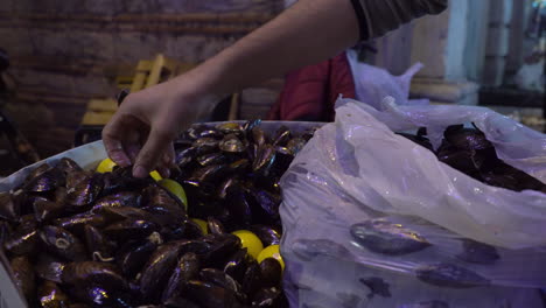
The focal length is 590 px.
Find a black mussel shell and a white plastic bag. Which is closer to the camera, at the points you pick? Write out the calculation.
Black mussel shell: pixel (387, 238), depth ≈ 52.6 cm
White plastic bag: pixel (382, 83), depth ≈ 152.8 cm
Depths: 52.6 < 152.8
Answer: black mussel shell
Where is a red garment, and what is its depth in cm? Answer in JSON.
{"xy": [314, 91], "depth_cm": 151.8}
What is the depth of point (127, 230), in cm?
61.9
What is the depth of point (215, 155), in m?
0.803
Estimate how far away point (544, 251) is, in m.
0.506
